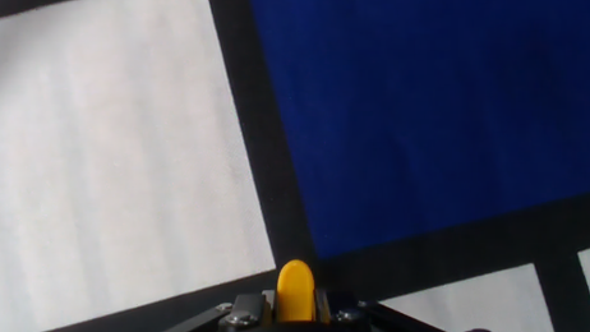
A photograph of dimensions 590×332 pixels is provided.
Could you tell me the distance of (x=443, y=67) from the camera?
0.288 meters

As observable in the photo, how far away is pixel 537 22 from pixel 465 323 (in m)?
0.153

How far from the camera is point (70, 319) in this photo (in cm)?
29.2

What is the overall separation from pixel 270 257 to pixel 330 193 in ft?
0.142

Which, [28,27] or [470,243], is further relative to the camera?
[28,27]

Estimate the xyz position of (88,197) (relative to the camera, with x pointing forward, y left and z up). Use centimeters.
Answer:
(29.5, 10.4, -1.6)

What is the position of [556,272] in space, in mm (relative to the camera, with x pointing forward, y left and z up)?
(278, -125, -51)

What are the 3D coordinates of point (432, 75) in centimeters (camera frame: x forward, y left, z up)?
(28.8, -6.9, 4.5)

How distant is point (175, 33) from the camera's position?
29.8cm

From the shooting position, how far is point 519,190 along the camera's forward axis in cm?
28.1

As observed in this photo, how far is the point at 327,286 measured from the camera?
0.934ft

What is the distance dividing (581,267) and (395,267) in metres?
0.088

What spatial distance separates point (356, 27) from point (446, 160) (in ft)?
0.266

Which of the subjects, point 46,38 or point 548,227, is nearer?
point 548,227

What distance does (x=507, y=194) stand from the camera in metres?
0.281

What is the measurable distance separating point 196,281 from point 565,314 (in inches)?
7.01

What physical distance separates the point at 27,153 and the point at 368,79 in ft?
0.584

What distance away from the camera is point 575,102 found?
0.926 feet

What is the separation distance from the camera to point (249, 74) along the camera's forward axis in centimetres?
29.4

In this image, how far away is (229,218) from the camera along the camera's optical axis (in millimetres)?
290
